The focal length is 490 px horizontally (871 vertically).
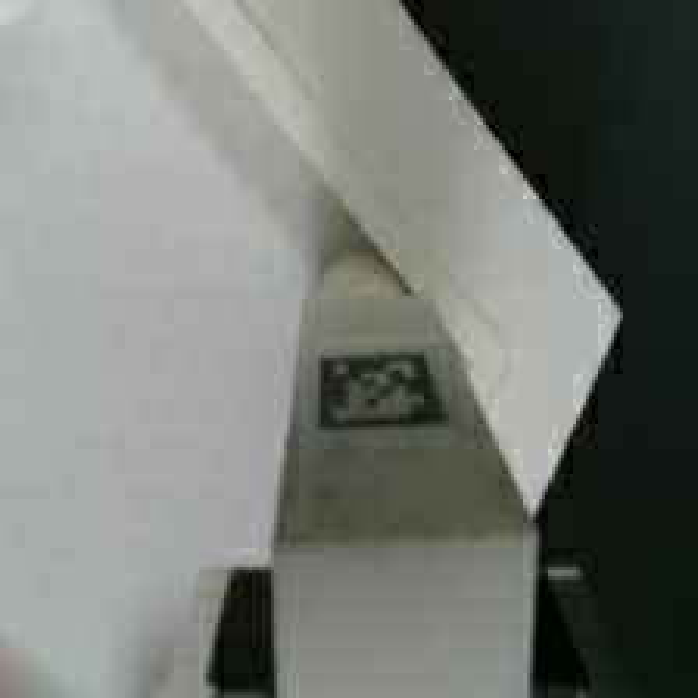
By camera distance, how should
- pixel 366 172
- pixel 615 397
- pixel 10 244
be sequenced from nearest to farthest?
pixel 366 172, pixel 10 244, pixel 615 397

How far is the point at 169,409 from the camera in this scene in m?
0.146

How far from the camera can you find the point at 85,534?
0.493 ft

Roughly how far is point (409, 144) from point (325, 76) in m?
0.021

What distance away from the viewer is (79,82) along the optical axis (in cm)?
13.1

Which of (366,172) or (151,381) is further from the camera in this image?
(151,381)

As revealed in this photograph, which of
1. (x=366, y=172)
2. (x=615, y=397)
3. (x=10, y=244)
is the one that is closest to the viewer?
(x=366, y=172)

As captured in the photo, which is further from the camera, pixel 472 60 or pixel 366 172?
pixel 472 60

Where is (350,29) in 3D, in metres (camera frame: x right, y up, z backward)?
(-0.001, 0.039, -0.110)

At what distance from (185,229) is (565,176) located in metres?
0.110

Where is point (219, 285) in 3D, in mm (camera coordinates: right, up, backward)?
(-39, 9, -142)

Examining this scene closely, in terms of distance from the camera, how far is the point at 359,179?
115mm

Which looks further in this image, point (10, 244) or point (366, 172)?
point (10, 244)

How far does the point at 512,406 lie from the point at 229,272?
8.1 cm

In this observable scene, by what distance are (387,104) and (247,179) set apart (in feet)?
0.149

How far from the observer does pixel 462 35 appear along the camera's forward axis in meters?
0.137

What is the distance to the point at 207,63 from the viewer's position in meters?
0.133

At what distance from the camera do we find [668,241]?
15.0 centimetres

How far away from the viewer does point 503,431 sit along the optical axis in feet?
0.416

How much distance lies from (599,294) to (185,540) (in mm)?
124

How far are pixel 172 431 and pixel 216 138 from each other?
0.166 feet

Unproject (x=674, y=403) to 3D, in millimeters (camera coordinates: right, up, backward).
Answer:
(103, -11, -159)

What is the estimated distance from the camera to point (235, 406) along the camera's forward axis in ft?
0.484
